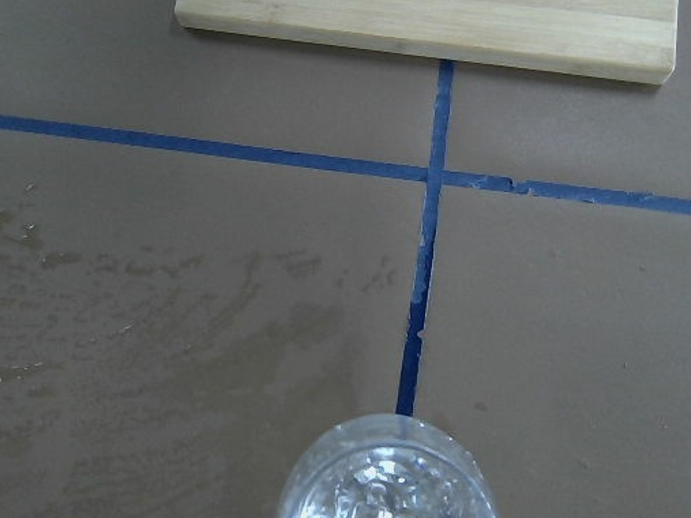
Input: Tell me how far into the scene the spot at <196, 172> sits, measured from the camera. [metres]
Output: 0.415
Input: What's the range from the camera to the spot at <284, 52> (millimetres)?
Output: 434
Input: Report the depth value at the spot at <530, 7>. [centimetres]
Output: 41.7
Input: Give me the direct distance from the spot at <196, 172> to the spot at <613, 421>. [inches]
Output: 11.9
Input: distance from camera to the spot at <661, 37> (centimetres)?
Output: 40.8
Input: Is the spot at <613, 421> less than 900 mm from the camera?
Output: yes
